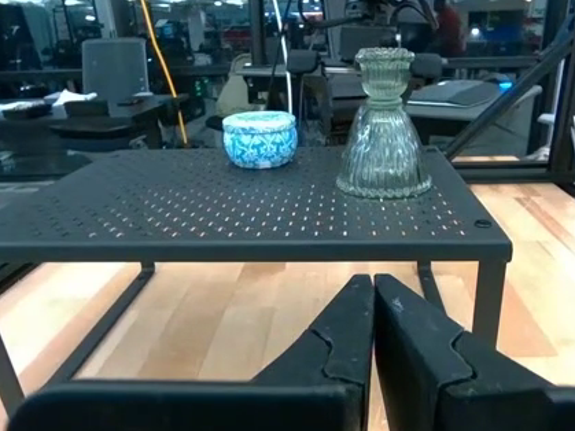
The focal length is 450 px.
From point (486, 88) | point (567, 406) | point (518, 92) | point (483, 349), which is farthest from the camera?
point (486, 88)

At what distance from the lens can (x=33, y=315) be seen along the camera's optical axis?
454 millimetres

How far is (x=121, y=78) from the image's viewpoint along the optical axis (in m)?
2.446

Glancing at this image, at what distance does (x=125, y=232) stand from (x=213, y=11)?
327.2cm

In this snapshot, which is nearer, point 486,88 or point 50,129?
point 486,88

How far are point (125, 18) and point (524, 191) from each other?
11.151 feet

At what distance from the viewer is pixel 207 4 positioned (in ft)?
10.400

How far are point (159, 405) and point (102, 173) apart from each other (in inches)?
15.00

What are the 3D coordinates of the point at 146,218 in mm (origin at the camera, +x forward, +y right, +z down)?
(292, -89, 2)

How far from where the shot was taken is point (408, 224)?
260 millimetres

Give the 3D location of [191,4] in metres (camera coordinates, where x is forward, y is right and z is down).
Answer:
(3.176, -0.666, -1.478)

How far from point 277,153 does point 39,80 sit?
3.711m

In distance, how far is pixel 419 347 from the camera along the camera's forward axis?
6.7cm

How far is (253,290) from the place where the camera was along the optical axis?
1.549 ft

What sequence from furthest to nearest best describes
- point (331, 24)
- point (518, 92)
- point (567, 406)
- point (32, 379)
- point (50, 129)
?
point (50, 129)
point (518, 92)
point (331, 24)
point (32, 379)
point (567, 406)

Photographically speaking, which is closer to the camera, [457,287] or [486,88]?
[457,287]

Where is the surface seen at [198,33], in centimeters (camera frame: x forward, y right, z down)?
(321.5, -62.5, -129.1)

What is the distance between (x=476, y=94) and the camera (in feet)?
4.010

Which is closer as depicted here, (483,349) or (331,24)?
(483,349)

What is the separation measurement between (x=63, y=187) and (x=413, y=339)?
34.7 cm

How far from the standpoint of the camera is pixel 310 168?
380mm

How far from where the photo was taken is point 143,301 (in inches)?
18.32

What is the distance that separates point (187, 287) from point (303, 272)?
0.415ft
